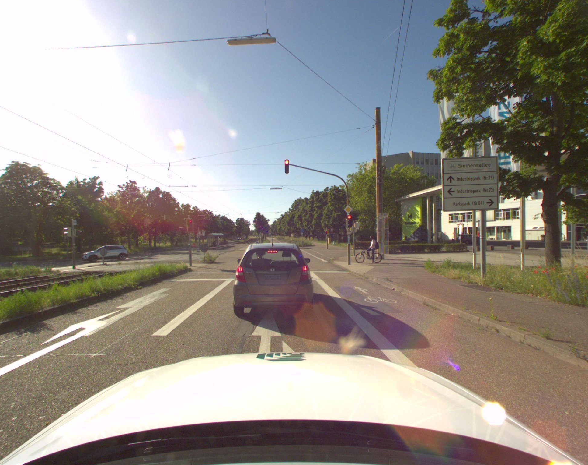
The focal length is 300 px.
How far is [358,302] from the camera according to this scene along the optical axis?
7389 mm

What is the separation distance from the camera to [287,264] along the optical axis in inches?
285

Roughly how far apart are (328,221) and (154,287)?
4759cm

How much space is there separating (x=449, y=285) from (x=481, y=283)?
1393 millimetres

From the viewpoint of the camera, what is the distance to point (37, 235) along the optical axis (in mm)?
35729

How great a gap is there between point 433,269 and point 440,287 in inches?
186

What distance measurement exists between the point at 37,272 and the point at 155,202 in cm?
5605

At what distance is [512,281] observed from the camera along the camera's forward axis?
9.07 m

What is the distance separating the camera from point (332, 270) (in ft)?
51.2

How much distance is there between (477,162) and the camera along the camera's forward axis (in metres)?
10.5

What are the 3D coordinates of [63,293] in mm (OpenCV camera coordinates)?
(-5574, 1454, 6754)

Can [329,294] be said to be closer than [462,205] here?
Yes

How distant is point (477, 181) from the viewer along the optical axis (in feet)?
34.4

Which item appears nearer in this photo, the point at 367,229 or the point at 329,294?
the point at 329,294

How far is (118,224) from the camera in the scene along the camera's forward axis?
175 feet

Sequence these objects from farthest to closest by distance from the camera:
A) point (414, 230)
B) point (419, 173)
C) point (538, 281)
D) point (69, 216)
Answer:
point (419, 173)
point (414, 230)
point (69, 216)
point (538, 281)

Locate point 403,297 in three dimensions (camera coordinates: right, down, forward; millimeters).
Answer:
(2951, 1747, 8160)

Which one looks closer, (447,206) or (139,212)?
(447,206)

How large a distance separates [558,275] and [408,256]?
61.0ft

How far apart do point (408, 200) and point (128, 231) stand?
5176 centimetres

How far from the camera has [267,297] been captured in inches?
230

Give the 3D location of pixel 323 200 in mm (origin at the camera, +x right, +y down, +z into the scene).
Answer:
(6492, -7119, 67290)

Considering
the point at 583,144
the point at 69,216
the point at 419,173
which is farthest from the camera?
the point at 419,173
